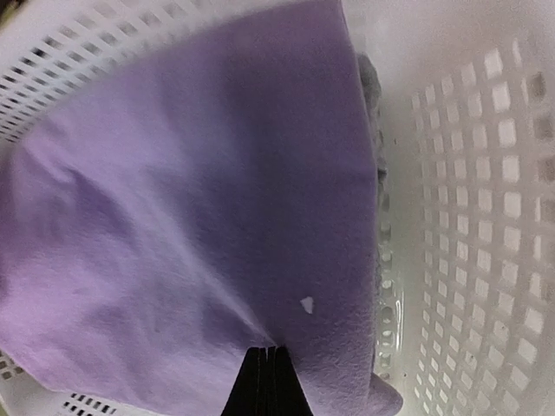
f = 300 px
Give the depth of point (210, 250) relative to the camera. In inches, please.
5
Can you tell if point (393, 250) is closer to the camera than point (220, 243)?
Nope.
How much farther away does point (86, 375) sit than point (162, 61)? In inches, please.
2
